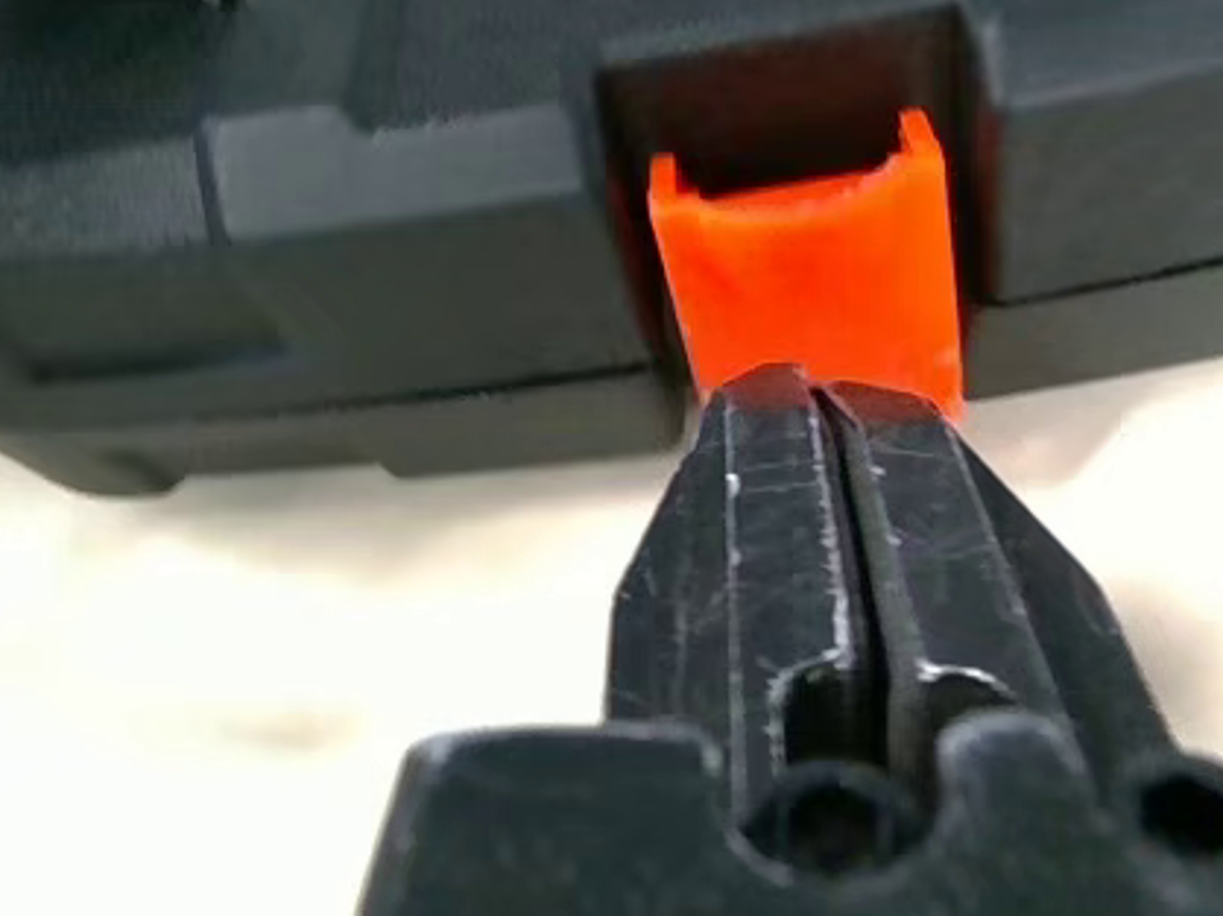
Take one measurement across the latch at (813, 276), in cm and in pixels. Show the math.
True size ≈ 2.8 cm
Edge pixels: (672, 292), (954, 262)
Size in pixels = √((954 - 672)² + (292 - 262)²) = 284 px
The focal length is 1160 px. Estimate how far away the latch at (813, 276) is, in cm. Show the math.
Distance from the camera = focal length × true size / size in pixels = 1160 × 2.8 / 284 = 11.4 cm
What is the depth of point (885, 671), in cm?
6.6
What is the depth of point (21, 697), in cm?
15.9
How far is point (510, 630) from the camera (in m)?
0.154
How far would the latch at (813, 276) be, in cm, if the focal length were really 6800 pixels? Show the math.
Distance from the camera = focal length × true size / size in pixels = 6800 × 2.8 / 284 = 67.0 cm
